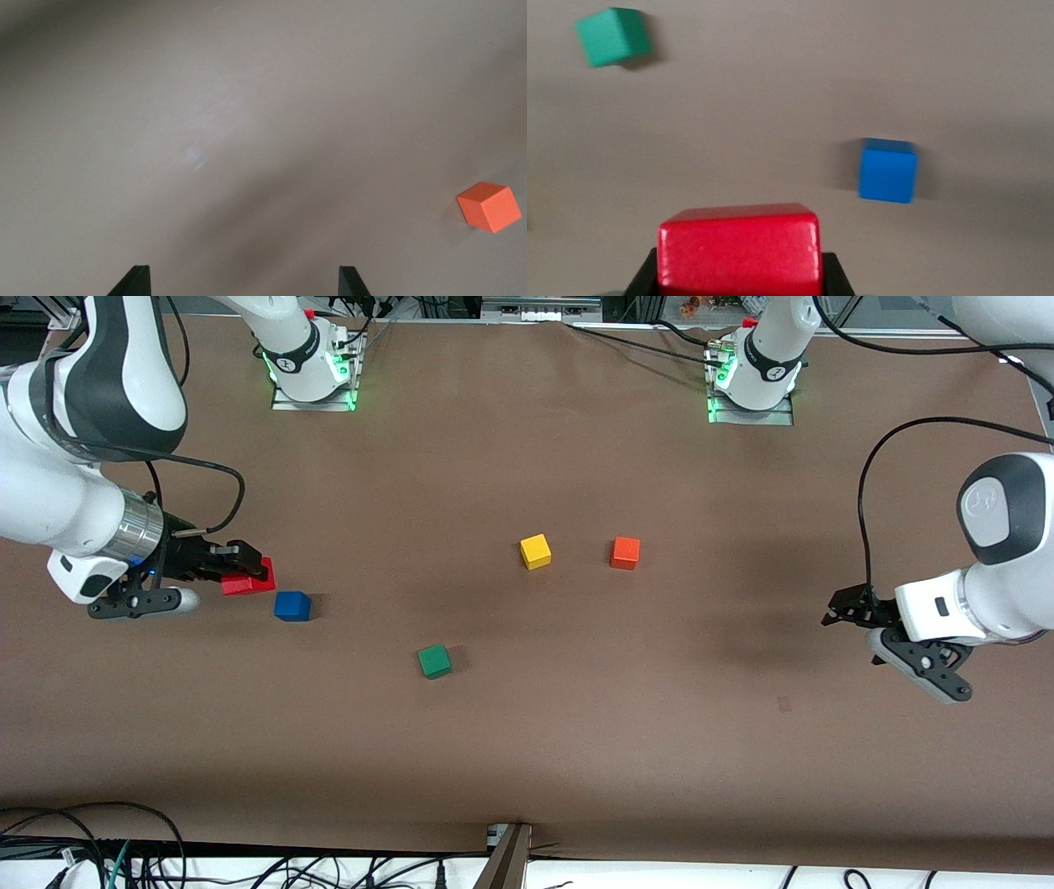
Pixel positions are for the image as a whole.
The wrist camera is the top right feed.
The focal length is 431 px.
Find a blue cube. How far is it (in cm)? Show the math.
Position in the image: (886, 171)
Opposite edges: (858, 167), (917, 174)
Size in the image = √((917 - 858)² + (174 - 167)²) = 59 px
True size ≈ 5.3 cm
Distance = focal length · true size / size in the image = 431 · 5.3 / 59 = 38.7 cm
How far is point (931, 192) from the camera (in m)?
0.44
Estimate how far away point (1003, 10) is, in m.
0.40
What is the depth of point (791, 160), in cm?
46.8
